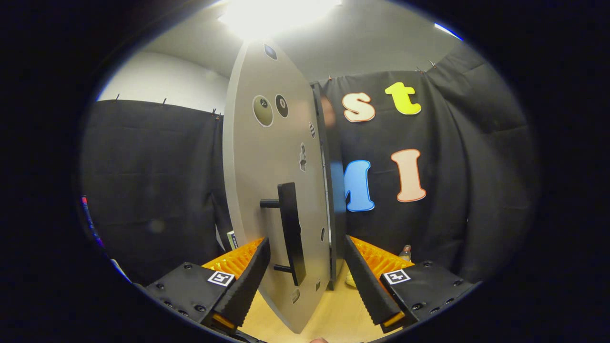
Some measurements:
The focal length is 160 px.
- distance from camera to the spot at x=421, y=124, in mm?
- The depth is 636 millimeters.
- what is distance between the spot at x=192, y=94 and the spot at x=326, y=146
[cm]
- roughly 192.1 centimeters
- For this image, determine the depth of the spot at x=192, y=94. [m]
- The camera is 1.184 meters from the spot at x=192, y=94.
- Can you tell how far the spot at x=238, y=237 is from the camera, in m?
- Its depth is about 0.129 meters.
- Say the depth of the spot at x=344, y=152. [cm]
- Somewhere near 80.7 centimeters.
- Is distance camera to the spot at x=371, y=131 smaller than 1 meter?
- yes
